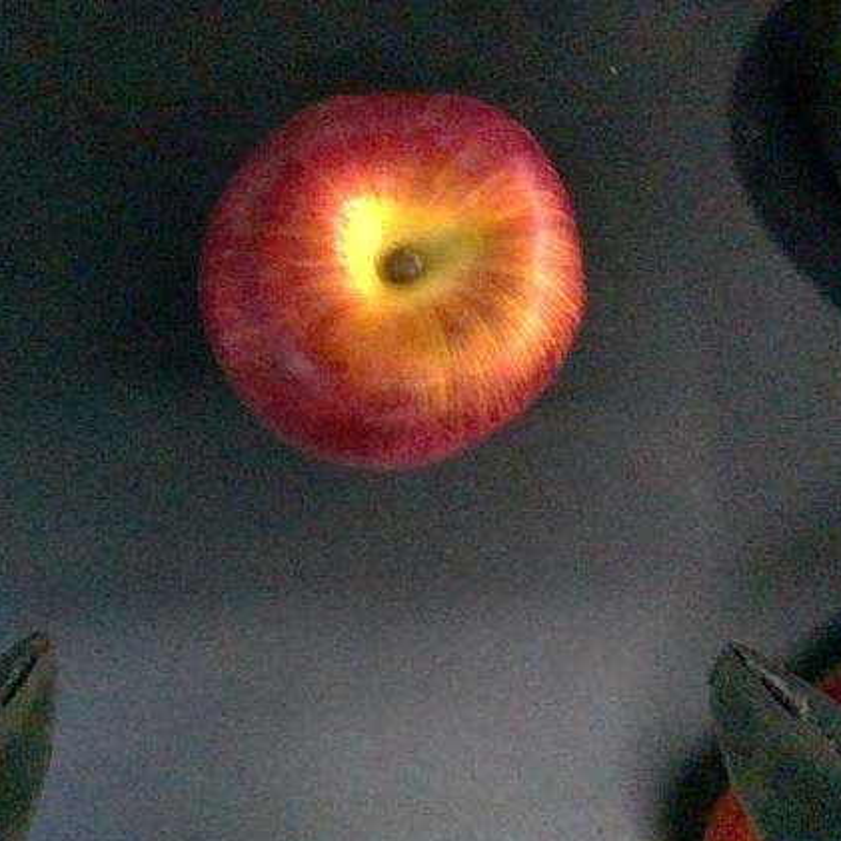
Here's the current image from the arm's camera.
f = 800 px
- What's the spacing between the jaw tips and the apple at (390,284)?
- 0.08 m.
